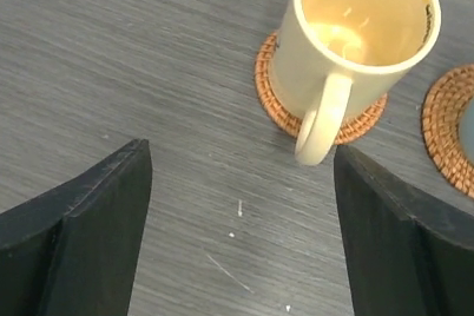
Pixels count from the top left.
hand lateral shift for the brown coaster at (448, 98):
right 14.9 cm
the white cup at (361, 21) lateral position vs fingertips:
right 7.6 cm
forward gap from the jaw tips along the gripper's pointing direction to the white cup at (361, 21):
15.0 cm
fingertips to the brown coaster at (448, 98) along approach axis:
13.4 cm
